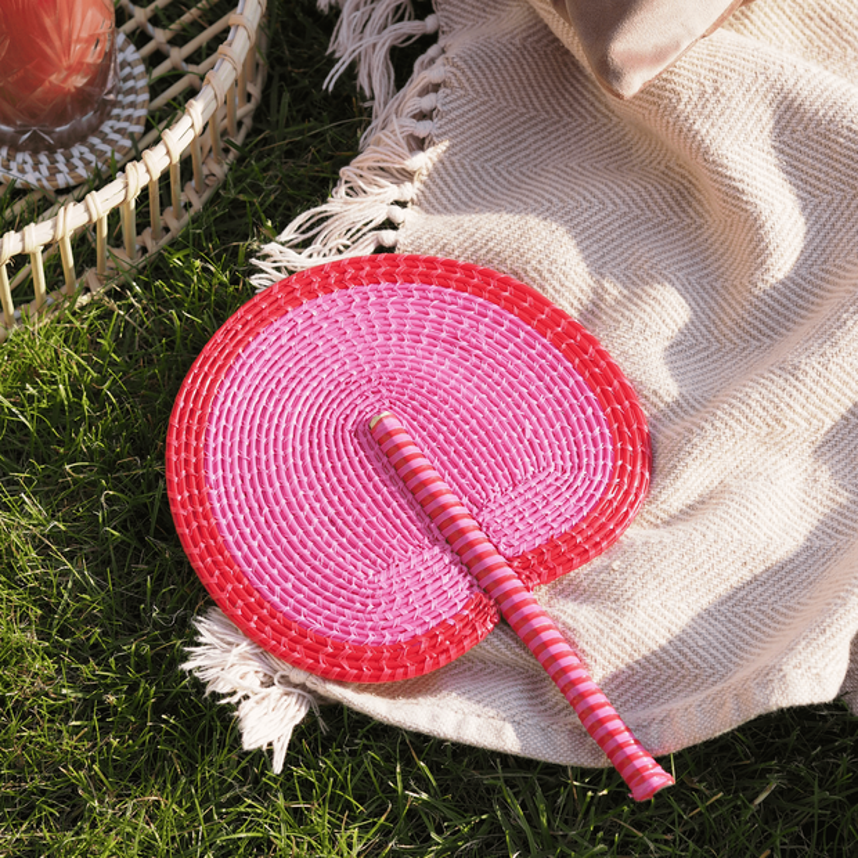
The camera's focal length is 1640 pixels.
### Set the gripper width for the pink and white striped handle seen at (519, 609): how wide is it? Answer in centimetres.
Best guess: 1.9 cm.

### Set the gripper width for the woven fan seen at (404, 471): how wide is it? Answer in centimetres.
Best guess: 25.8 cm.

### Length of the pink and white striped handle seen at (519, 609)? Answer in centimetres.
close to 26.1 cm

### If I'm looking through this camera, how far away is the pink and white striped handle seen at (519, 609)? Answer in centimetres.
Maybe 92.0 cm.

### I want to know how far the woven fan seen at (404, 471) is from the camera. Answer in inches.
Around 37.6 in.

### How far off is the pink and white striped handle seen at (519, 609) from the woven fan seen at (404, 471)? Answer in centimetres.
~10.6 cm

